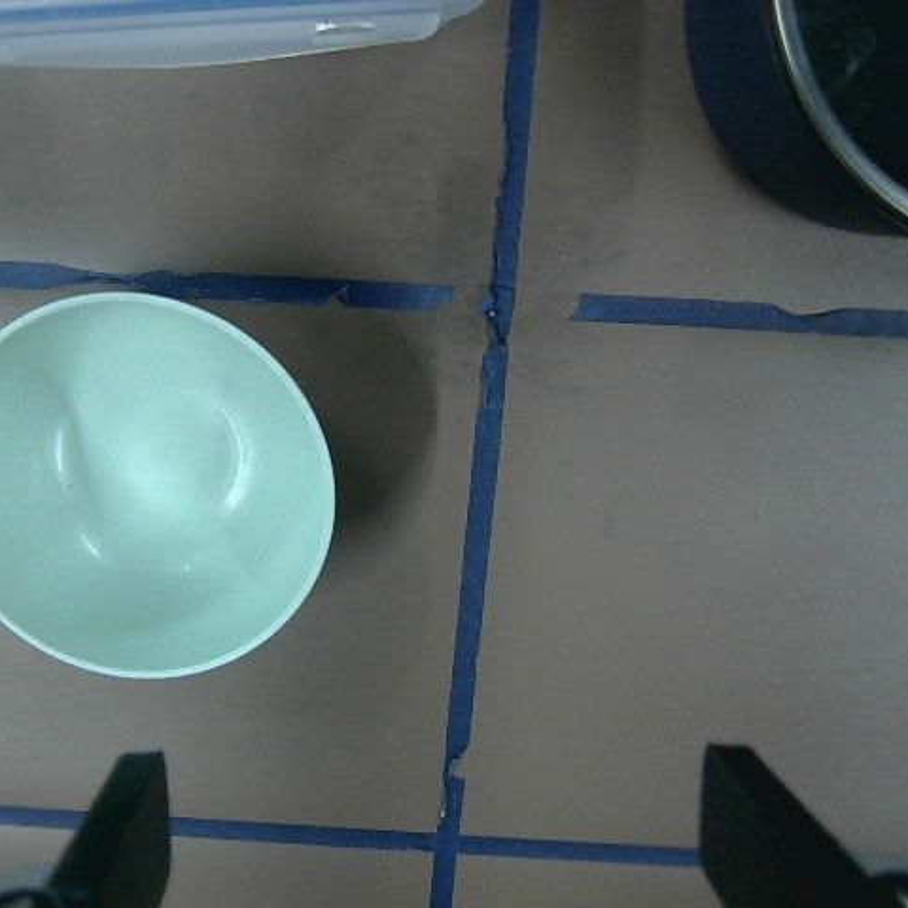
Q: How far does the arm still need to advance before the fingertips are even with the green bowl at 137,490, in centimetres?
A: 19.0 centimetres
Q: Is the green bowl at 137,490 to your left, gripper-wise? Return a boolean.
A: True
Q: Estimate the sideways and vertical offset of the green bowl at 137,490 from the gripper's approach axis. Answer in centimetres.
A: Left by 10.3 centimetres, up by 2.7 centimetres
